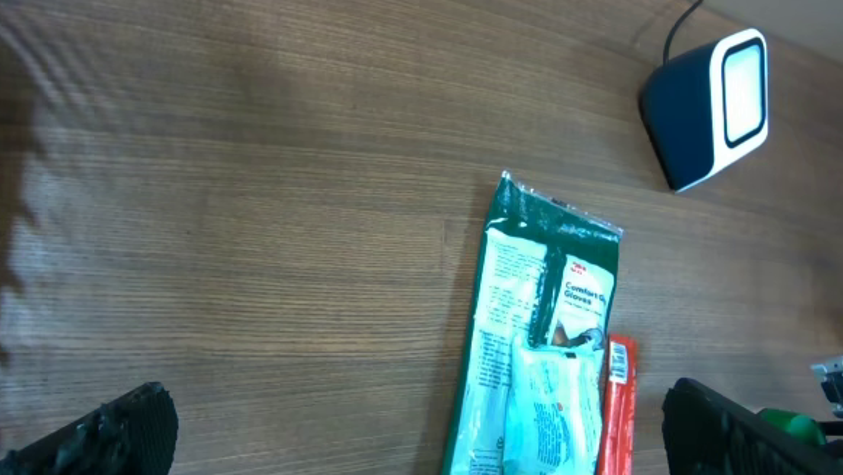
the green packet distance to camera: 37.2 centimetres.
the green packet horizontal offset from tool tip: 10.2 centimetres right.
